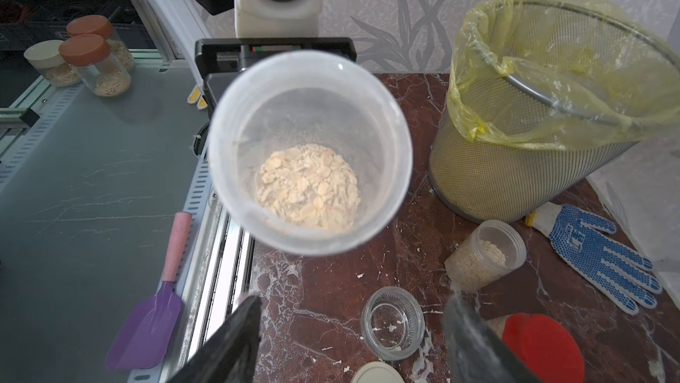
range to the bin near (546, 167) (centimetres): 34.2
lateral correction for the bin near (546, 167) (centimetres): right by 26.1
